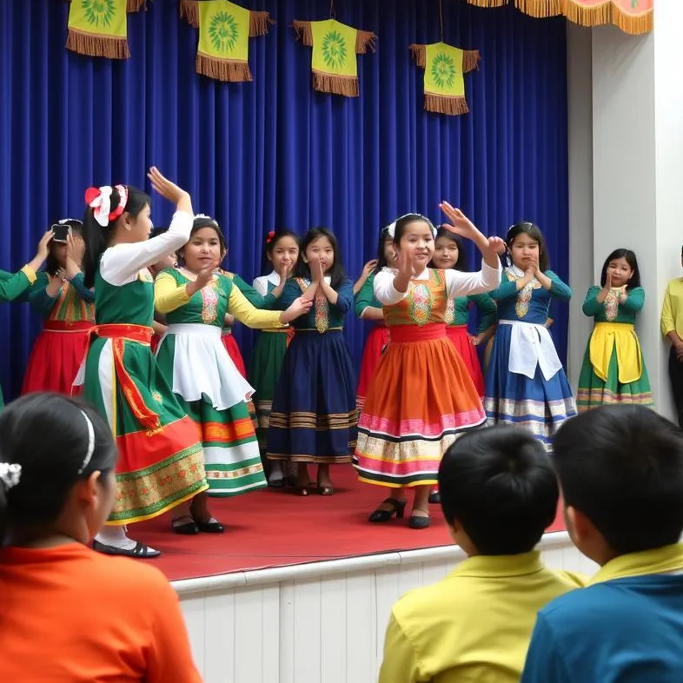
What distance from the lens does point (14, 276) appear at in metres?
4.54

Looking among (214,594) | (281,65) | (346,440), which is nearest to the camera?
(214,594)

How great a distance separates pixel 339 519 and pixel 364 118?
283cm

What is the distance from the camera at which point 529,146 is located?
7149 mm

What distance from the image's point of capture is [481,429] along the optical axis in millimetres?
1683

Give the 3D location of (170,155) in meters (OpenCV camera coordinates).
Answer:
(-0.84, -0.91, 5.62)

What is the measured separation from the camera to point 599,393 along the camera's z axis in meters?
6.62

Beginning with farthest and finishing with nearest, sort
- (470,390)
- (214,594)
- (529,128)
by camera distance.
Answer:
(529,128)
(470,390)
(214,594)

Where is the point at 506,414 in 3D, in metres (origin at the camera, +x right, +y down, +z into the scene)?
(0.76, 0.34, 5.36)

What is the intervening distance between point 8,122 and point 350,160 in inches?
78.6

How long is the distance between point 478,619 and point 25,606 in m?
0.58

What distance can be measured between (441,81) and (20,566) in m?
5.64

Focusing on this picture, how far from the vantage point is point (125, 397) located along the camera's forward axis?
11.8ft

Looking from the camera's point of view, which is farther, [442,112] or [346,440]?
[442,112]

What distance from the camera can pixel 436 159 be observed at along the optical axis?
6.69 meters

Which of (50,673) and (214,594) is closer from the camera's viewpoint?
(50,673)

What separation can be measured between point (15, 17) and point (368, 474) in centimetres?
266

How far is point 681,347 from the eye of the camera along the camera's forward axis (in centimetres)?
656

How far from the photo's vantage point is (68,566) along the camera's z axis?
4.52ft

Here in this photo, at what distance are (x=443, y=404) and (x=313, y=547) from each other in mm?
761

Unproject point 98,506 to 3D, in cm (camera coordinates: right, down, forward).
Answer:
(-31, 21, 147)

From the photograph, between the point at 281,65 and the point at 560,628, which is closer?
the point at 560,628

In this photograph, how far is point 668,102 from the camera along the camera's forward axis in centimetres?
685
